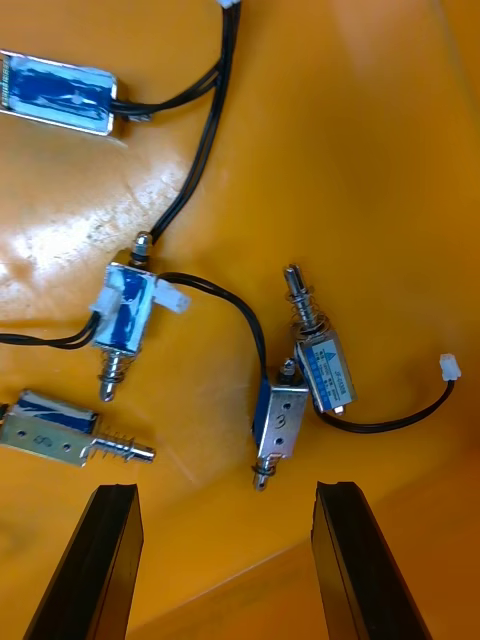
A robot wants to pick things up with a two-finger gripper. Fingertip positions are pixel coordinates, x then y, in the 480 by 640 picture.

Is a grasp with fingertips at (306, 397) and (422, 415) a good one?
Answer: No

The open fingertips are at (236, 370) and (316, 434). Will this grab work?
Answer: Yes

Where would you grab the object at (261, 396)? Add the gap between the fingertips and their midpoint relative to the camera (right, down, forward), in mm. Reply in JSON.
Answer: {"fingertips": [[228, 380], [370, 396]], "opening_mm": 54, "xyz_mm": [26, 29, 144]}

